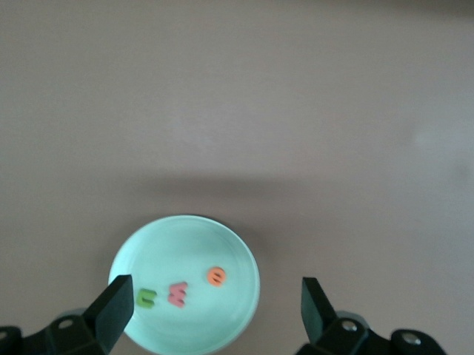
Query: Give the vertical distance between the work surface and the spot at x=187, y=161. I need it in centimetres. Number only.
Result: 0.0
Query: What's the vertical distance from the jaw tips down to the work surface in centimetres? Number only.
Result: 23.8
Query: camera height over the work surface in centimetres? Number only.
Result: 39.7
